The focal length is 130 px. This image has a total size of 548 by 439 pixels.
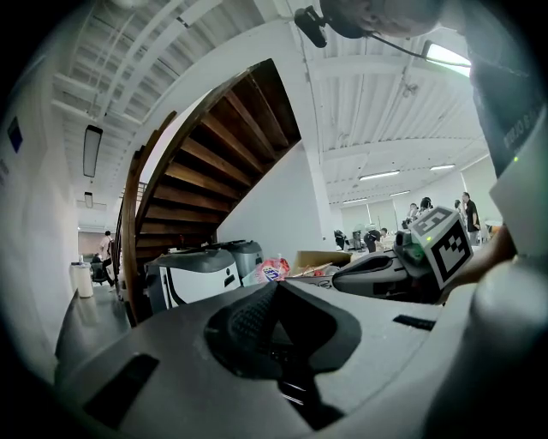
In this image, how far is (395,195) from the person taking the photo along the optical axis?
3.723 meters

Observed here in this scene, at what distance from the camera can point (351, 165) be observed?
9.324ft

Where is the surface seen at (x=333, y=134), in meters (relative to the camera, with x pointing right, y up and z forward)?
(0.955, 1.364, 1.792)

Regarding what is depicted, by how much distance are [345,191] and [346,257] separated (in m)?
3.368

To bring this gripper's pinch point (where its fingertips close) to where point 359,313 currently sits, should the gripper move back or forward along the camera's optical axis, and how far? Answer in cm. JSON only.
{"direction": "back", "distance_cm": 5.9}

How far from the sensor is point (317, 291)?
8.3cm

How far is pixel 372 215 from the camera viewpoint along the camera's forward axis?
4129mm

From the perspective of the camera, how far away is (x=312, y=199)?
5.684 ft

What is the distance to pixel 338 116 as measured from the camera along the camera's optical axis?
1406 millimetres

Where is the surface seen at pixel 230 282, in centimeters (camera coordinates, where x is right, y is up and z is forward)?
(-32.5, -47.7, 87.1)

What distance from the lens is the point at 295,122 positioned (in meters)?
1.477

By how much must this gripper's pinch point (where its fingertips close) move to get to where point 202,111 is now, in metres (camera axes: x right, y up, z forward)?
(-0.567, 0.881, 0.645)

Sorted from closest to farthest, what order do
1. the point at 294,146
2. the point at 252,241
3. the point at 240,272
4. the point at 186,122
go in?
the point at 186,122
the point at 240,272
the point at 252,241
the point at 294,146

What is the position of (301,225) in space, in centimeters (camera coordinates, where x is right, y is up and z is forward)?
(36.9, -11.0, 174.6)

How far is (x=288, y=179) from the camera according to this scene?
5.990 feet

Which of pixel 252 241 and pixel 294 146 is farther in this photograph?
pixel 294 146

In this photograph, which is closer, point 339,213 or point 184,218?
point 184,218

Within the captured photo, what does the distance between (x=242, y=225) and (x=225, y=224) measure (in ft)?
1.102

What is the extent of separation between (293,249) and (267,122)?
5.370ft

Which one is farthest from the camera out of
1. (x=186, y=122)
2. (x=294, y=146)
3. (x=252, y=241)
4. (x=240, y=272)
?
(x=294, y=146)

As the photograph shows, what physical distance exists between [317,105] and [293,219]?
139.2 centimetres

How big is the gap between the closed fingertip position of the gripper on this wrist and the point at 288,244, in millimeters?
1705

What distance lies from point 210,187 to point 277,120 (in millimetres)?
1169

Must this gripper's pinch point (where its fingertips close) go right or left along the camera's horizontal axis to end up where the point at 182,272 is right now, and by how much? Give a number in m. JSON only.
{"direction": "left", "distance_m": 0.563}

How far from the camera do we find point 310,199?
1741mm

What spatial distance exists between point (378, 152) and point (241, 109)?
2.524 meters

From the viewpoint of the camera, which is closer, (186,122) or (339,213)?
(186,122)
